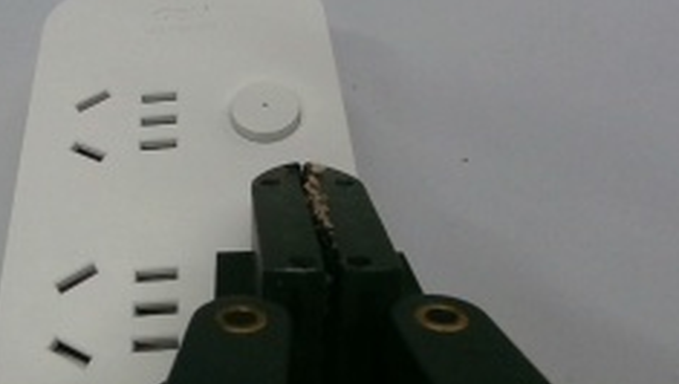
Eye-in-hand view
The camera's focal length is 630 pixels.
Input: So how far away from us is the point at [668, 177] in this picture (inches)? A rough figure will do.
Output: 7
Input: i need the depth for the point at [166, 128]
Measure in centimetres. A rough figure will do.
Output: 12
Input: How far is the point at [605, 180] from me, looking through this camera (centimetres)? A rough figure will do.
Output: 16
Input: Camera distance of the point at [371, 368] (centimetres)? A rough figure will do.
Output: 8
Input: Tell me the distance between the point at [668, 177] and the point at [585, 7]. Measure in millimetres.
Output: 64
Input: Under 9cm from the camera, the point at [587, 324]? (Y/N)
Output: N
